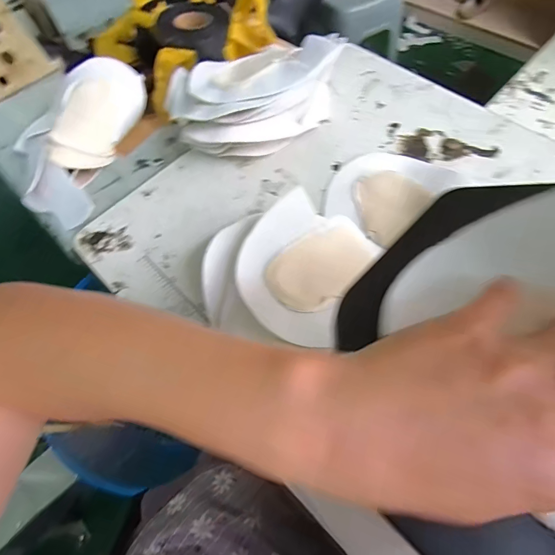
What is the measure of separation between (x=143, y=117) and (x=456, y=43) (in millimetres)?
1840

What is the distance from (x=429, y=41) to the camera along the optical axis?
1.736m

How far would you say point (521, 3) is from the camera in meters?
1.528

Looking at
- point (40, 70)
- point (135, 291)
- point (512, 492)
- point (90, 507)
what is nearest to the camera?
point (512, 492)

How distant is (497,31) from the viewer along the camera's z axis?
5.330 ft

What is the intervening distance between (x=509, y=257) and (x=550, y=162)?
37.9cm

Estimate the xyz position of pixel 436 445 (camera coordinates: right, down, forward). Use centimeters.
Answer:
(5.4, 5.7, 11.8)

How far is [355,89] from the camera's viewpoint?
51.8 cm

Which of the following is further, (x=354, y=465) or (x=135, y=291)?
(x=135, y=291)

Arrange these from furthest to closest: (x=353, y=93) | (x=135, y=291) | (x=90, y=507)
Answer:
(x=90, y=507) > (x=353, y=93) > (x=135, y=291)

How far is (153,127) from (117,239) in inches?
8.86

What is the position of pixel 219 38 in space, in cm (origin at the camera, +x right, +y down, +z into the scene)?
(-8.8, -36.0, 52.7)

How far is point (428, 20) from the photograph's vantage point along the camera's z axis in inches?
67.74

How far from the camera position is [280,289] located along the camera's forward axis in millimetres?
347

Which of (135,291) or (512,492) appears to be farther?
(135,291)

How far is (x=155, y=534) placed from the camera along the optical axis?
1.332 ft

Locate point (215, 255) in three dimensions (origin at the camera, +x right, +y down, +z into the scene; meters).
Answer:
(-0.065, -0.023, 0.370)

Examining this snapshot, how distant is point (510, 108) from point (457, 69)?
4.685ft

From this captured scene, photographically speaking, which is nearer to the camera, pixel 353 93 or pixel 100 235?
pixel 100 235

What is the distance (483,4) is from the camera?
1604 millimetres

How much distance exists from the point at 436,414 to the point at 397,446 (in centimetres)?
1.8

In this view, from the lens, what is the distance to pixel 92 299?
20.1cm

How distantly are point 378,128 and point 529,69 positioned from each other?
308 millimetres
